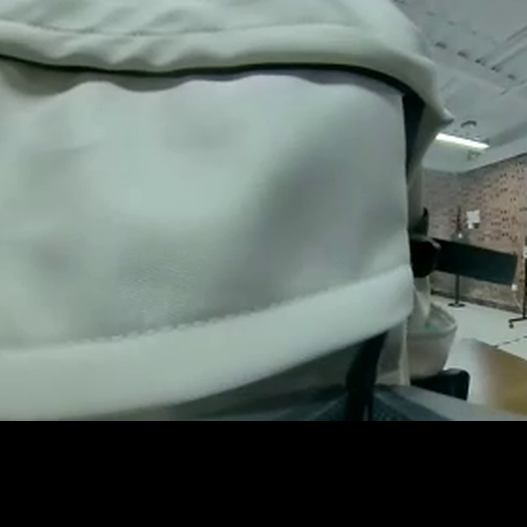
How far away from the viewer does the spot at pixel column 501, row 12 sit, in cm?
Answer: Roughly 161.9 centimetres.
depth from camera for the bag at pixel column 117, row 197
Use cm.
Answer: Roughly 10.4 centimetres.
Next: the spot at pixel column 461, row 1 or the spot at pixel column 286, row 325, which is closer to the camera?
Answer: The spot at pixel column 286, row 325.
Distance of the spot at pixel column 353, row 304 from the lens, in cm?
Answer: Roughly 9.2 centimetres.
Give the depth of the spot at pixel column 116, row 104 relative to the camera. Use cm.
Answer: Roughly 13.1 centimetres.
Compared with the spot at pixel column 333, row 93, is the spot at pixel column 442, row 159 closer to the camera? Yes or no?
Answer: No.
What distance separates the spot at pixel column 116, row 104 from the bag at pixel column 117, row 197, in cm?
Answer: Roughly 5.3 centimetres.
